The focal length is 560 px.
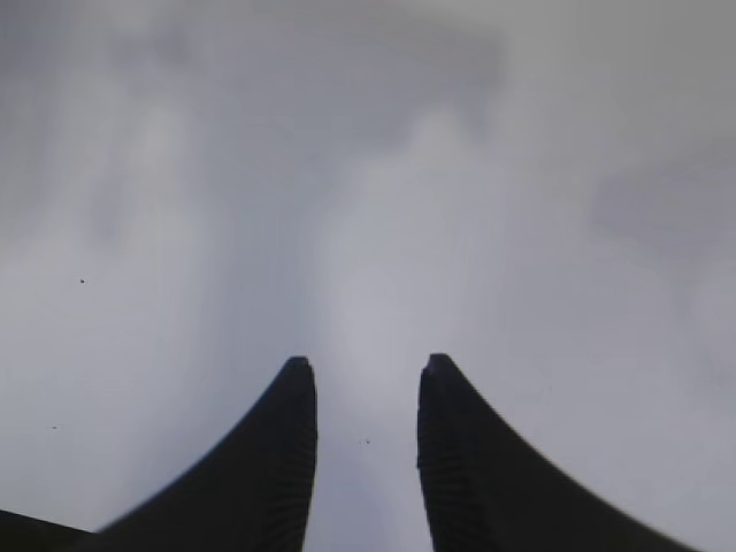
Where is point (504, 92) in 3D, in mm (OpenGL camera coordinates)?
(60, 74, -256)

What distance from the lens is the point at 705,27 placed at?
253 mm

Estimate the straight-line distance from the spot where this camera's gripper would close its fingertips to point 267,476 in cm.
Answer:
4.8

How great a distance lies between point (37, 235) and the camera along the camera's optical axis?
26.0cm

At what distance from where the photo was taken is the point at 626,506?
0.959 ft

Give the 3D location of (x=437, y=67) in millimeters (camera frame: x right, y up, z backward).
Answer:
(30, 84, -253)

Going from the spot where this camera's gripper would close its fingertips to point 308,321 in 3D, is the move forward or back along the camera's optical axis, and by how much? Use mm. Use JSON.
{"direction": "forward", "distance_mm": 150}

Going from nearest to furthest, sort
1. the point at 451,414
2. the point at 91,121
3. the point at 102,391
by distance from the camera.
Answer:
the point at 451,414 < the point at 91,121 < the point at 102,391

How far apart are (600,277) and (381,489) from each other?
151 millimetres

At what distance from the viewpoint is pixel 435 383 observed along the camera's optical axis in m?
0.10

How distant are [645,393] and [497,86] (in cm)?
16.7

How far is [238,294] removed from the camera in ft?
0.88

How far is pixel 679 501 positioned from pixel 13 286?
0.34 m

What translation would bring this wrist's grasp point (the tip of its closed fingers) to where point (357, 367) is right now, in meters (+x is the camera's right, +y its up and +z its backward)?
(-0.005, -0.029, -0.155)

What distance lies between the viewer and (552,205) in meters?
0.27

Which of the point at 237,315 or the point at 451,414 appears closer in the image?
the point at 451,414

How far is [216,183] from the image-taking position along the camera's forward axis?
0.26 meters

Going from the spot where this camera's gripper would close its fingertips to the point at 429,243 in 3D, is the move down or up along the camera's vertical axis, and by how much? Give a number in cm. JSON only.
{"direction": "up", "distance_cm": 3.1}

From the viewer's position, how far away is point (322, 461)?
0.28 meters

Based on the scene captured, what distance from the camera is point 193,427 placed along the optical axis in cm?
27.9

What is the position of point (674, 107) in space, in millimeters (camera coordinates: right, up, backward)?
(138, 67, -259)

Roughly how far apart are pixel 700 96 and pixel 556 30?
73mm

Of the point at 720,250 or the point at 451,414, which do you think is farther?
the point at 720,250

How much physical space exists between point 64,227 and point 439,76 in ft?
0.60

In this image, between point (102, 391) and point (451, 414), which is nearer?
point (451, 414)

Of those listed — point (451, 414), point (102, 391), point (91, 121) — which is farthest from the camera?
point (102, 391)

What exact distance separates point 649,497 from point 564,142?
0.612 feet
